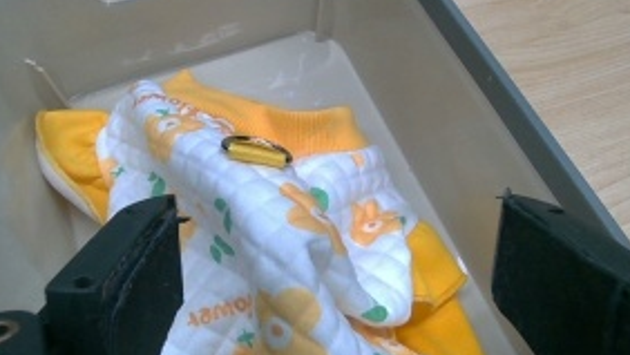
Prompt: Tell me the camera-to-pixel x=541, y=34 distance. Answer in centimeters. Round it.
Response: I'd say 32 cm.

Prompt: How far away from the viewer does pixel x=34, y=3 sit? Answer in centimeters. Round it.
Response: Its depth is about 22 cm.

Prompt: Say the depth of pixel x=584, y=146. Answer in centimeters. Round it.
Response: Looks like 28 cm.

